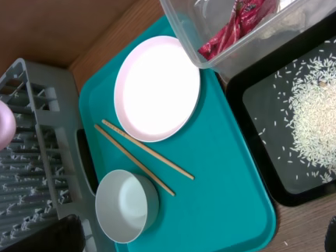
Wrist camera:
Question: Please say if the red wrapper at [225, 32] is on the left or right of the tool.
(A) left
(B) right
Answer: B

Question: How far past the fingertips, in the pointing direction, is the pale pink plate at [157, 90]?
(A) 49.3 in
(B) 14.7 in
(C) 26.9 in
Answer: B

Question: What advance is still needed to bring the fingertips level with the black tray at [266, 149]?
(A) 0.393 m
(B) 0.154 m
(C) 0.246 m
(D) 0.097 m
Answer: C

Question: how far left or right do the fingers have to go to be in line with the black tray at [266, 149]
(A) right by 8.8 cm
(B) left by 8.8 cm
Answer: A

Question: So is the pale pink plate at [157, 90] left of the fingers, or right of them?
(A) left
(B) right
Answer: A

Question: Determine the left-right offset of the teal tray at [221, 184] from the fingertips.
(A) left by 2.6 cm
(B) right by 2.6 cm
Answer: B

